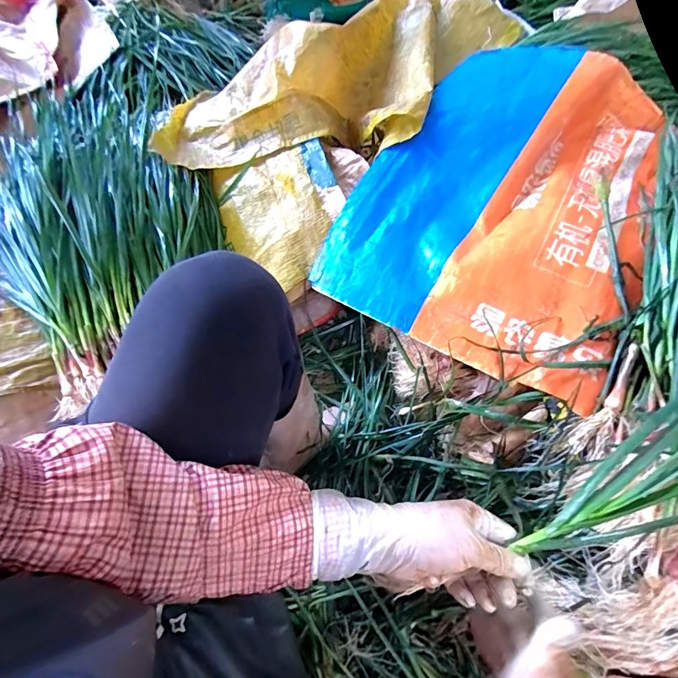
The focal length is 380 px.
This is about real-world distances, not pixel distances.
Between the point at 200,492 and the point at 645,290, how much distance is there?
1.806ft

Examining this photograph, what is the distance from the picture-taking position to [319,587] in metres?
0.52

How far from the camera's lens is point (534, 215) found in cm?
55.4

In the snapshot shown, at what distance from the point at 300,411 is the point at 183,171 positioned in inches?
20.08

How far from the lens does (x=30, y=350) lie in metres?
0.64

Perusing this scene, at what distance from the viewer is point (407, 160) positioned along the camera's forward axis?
24.31 inches

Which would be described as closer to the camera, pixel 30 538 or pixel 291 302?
pixel 30 538

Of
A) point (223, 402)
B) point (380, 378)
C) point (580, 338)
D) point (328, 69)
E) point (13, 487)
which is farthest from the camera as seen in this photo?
point (328, 69)

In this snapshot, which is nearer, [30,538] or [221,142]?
[30,538]

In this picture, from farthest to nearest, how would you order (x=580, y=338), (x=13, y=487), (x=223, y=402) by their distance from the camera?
1. (x=580, y=338)
2. (x=223, y=402)
3. (x=13, y=487)

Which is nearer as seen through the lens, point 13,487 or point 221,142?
point 13,487

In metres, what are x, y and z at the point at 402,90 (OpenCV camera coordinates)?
(0.112, -0.443, 0.684)

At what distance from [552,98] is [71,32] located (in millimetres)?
1063

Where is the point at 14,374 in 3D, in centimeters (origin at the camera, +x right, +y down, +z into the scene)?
(-52.9, 5.8, 62.6)

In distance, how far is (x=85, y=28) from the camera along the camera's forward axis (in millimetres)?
864

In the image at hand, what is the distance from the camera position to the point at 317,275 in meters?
0.59

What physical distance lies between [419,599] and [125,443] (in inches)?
16.97

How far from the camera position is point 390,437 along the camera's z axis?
1.885 ft

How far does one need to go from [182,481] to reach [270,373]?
0.331 ft

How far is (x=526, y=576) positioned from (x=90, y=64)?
1.35m

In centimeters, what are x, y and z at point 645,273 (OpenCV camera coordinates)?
(38.9, -8.3, 49.0)

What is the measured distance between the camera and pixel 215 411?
12.42 inches

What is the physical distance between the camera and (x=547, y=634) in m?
0.28
